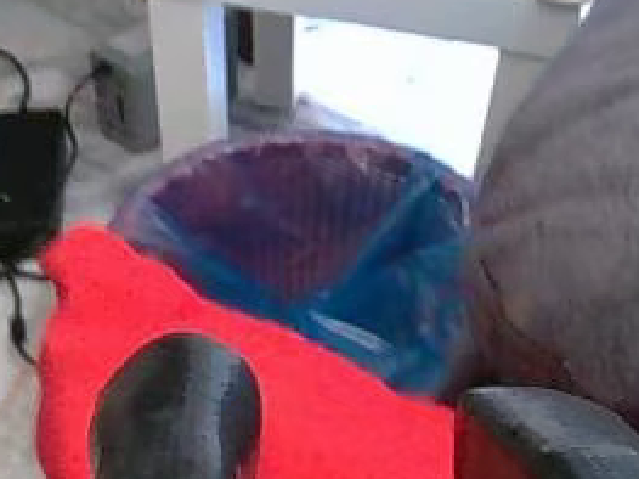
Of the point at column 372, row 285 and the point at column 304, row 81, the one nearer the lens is the point at column 372, row 285.
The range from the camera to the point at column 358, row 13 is 0.73 meters.
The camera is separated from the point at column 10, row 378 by 0.85 meters.
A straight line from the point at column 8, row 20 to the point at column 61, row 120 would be 0.29 meters long.
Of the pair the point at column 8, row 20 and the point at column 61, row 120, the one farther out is the point at column 8, row 20.
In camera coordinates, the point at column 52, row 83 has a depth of 1.16 meters.
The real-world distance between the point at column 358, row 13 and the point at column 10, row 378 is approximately 0.42 meters.
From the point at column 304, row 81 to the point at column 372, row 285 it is 0.56 meters.
